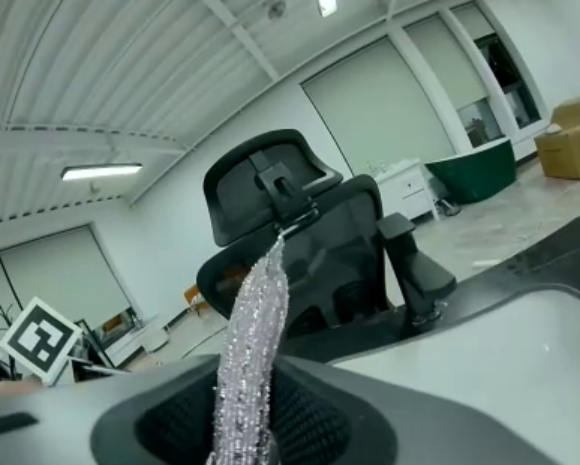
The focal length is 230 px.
**Question:** Is the point at (264, 410) more remote from the camera than the point at (110, 179)?
**Answer:** No

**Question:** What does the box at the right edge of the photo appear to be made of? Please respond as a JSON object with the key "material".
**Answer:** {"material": "cardboard"}

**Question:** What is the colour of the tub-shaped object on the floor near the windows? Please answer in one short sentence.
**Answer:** The tub-shaped object is dark green on the outside.

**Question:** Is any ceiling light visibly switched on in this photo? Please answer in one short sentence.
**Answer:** Yes, a bright ceiling light is visibly switched on.

